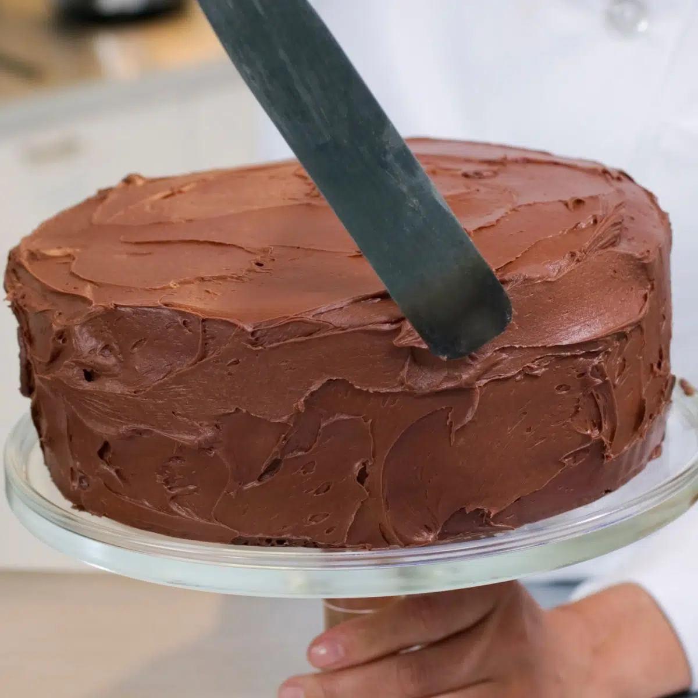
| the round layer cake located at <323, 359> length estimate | 225 millimeters |
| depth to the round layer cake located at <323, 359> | 467 millimeters |
